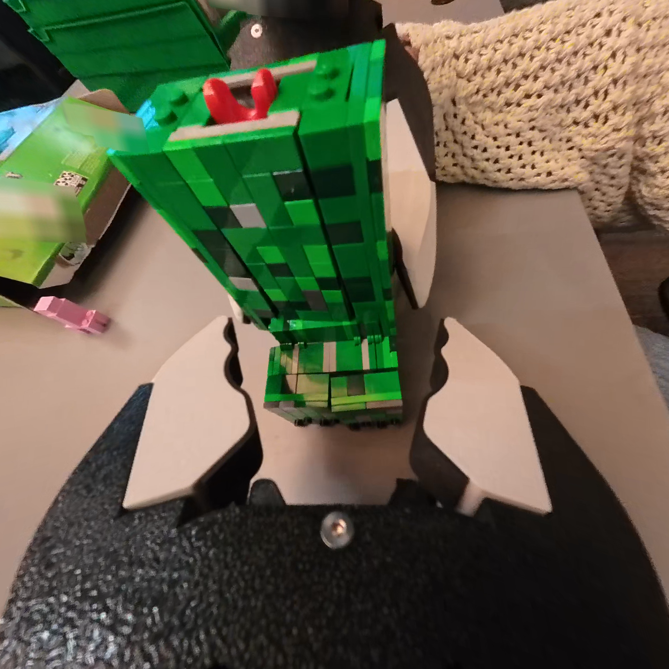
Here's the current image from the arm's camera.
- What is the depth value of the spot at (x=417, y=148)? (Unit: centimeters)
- 12.4 cm
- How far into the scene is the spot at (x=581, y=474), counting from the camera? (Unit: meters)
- 0.062 m
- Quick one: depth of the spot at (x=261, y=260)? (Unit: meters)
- 0.095 m
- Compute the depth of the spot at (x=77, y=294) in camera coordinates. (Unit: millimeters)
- 274 mm
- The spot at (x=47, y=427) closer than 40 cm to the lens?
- Yes
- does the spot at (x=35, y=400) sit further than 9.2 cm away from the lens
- Yes
